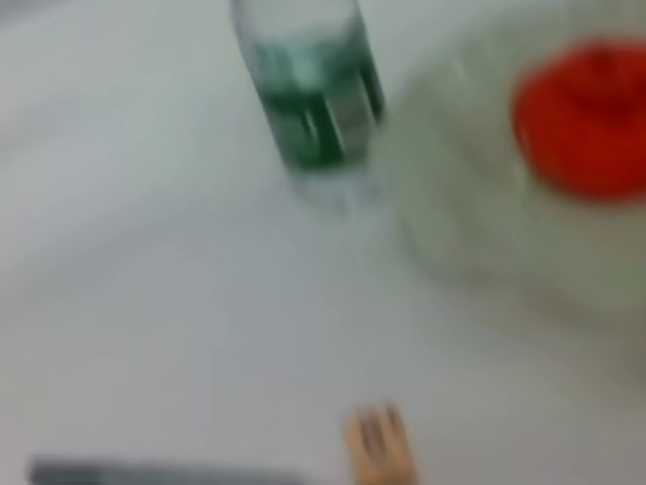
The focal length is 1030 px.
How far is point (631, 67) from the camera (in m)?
0.452
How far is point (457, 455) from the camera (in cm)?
38.7
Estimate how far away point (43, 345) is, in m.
0.495
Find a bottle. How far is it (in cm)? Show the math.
Position in the image: (303, 67)
Edge pixels: (236, 39), (357, 2)
Apparent span = sqrt((357 - 236)^2 + (39 - 2)^2) = 127 px
Real span ≈ 5.9 cm
Distance from the camera = focal length * real span / apparent span = 1030 * 5.9 / 127 = 47.9 cm
